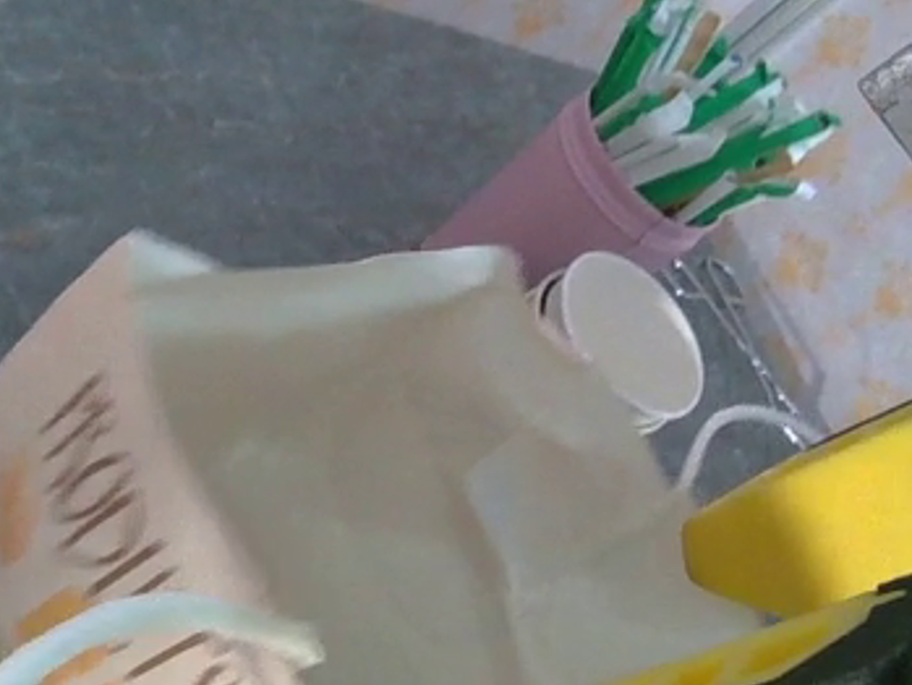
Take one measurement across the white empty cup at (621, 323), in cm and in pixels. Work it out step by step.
Real size ~ 8.7 cm
Edges: (571, 265), (694, 408)
Size in pixels = sqrt((694 - 571)**2 + (408 - 265)**2) = 189 px
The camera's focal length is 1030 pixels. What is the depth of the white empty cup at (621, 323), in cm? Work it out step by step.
Distance = focal length * real size / size in pixels = 1030 * 8.7 / 189 = 47.4 cm
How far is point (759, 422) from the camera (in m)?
0.770
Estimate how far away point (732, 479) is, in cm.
71.0
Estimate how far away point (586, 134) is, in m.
0.535
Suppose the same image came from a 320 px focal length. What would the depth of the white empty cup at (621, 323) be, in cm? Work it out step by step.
Distance = focal length * real size / size in pixels = 320 * 8.7 / 189 = 14.7 cm
